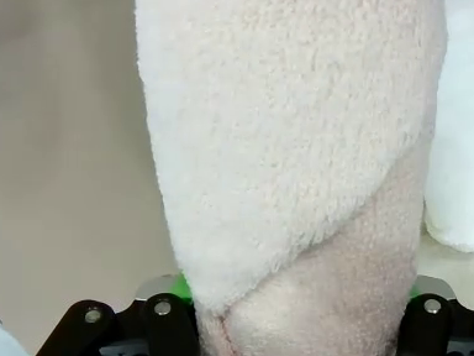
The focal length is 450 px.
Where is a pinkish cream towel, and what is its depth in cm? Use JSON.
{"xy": [291, 37], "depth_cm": 7.4}
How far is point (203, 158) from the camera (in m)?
0.08
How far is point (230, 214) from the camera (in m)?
0.09
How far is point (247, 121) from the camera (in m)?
0.08
